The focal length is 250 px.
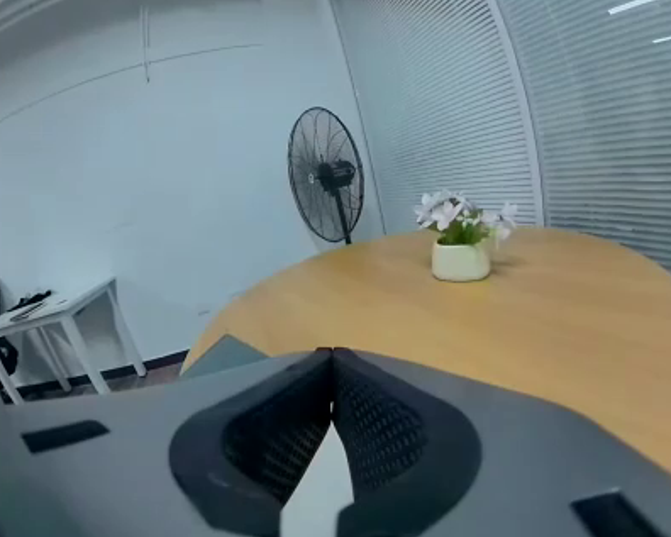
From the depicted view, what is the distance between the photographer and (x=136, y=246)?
1.427 metres

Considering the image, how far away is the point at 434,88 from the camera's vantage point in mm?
896

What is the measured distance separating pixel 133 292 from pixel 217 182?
0.956 m

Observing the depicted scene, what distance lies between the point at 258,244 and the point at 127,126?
3.945 feet

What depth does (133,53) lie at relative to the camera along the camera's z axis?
1.078 m

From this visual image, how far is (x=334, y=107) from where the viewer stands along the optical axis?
1575 millimetres

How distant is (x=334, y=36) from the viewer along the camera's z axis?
132.1cm

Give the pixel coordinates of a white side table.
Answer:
[56, 314]

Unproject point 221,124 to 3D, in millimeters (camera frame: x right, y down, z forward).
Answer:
(-753, -916, 1406)

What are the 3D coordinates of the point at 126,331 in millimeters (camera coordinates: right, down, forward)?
(-1439, 489, 1500)

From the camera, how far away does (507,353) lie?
30.0 centimetres

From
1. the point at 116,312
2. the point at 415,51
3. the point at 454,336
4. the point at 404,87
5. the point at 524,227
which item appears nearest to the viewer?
the point at 454,336

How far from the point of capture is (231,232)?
160.2 cm

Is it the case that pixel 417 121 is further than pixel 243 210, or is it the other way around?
pixel 243 210

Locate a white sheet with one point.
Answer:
[314, 509]

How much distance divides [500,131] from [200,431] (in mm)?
1047

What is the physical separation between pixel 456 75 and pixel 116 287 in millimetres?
2265

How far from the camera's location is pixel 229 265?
165.3 centimetres
